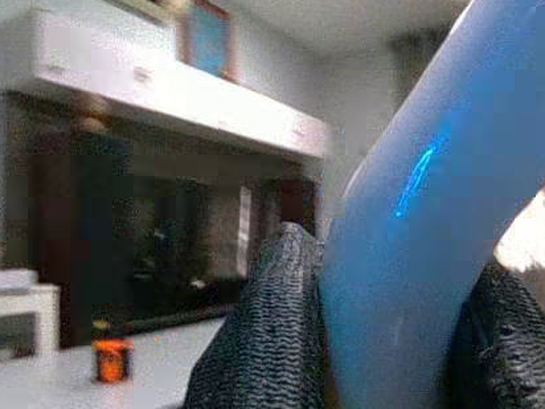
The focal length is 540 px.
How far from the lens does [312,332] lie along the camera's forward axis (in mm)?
69

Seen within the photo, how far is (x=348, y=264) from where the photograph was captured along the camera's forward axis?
0.239 feet

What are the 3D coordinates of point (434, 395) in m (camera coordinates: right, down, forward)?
(0.022, 0.026, 0.071)

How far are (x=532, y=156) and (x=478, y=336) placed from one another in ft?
0.080

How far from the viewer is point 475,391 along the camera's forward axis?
6.2 centimetres

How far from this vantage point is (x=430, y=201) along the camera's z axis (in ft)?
0.223

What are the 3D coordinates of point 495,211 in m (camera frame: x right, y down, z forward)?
(0.029, 0.001, 0.068)

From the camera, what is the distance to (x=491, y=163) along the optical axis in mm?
67

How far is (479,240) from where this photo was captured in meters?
0.068

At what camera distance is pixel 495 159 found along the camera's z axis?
0.067 m

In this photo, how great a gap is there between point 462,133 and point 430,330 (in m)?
0.026

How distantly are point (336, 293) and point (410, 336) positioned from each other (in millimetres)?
12

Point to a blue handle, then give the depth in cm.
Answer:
[483, 126], 6.7 cm

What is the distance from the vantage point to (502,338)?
2.49 inches
